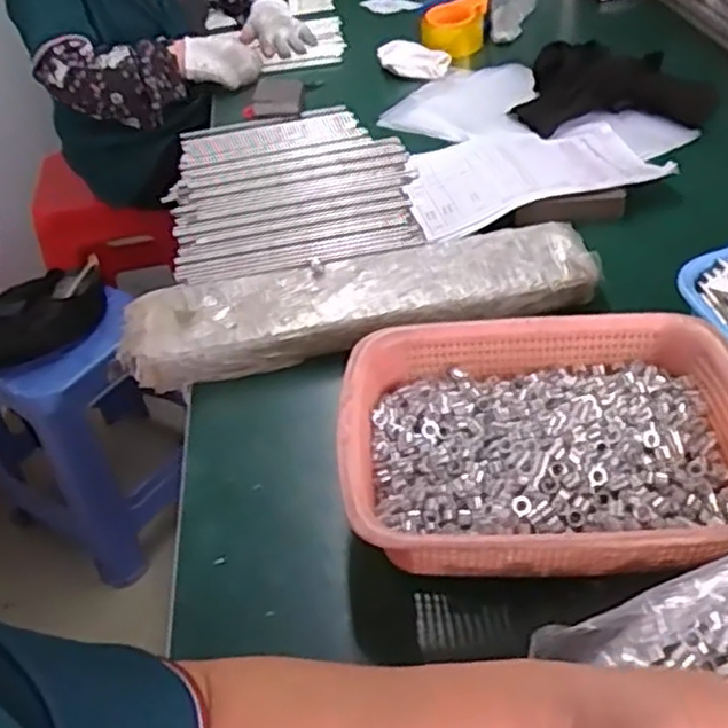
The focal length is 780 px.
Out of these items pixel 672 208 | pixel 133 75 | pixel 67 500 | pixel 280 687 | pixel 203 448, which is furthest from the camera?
pixel 67 500

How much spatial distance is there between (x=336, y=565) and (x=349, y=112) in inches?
28.37

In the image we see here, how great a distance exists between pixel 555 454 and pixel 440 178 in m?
0.50

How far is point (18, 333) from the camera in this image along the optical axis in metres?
1.20

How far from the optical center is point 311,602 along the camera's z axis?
0.54m

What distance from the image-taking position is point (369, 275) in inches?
29.56

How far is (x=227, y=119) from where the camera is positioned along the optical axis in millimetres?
1092

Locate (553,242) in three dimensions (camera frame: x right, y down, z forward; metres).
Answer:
(0.184, -0.118, 0.757)

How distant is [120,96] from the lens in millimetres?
1125

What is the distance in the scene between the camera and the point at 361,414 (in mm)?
575

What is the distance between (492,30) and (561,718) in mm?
1126

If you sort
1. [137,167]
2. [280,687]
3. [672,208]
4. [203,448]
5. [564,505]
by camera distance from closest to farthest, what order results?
[280,687]
[564,505]
[203,448]
[672,208]
[137,167]

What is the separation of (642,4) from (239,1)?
678mm

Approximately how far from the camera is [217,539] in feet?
1.93

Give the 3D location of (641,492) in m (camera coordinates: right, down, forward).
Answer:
(0.191, 0.088, 0.538)

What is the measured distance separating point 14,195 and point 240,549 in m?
1.11

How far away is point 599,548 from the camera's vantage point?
0.49 m

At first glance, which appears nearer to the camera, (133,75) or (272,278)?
(272,278)

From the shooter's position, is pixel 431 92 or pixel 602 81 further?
pixel 431 92

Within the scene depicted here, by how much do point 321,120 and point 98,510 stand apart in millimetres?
732

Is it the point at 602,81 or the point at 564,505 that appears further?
the point at 602,81

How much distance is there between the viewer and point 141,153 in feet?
4.58

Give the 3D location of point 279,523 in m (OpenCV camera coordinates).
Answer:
(-0.064, 0.120, 0.589)
